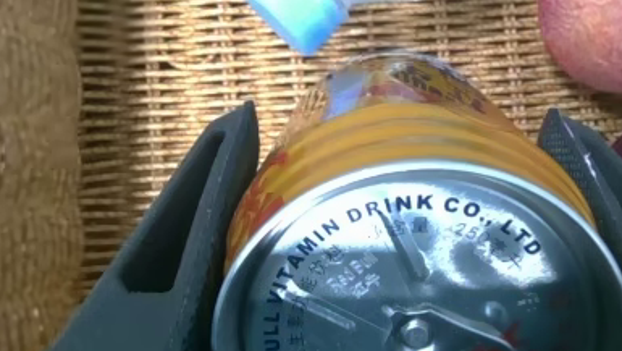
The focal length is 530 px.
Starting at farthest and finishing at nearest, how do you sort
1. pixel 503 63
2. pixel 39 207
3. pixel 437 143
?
pixel 503 63
pixel 39 207
pixel 437 143

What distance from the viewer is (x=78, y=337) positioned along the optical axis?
0.077 m

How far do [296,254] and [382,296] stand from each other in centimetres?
1.5

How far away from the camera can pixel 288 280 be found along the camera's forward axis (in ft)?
0.269

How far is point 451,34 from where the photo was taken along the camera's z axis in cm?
20.9

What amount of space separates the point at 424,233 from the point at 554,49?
0.136m

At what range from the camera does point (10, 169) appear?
17.1 centimetres

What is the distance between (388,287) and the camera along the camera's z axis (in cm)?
8.0

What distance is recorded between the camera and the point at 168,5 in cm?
21.8

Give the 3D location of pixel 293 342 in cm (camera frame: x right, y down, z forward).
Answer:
(-0.3, 2.6, 8.4)

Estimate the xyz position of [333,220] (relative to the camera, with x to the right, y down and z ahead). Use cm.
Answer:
(0.4, 0.7, 7.9)

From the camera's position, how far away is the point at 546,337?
8.0cm

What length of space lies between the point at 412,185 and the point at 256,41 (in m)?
0.156

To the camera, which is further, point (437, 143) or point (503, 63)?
point (503, 63)

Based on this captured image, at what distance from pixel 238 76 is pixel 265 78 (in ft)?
0.037

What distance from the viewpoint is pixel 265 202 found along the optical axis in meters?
0.085

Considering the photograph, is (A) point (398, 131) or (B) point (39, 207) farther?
(B) point (39, 207)
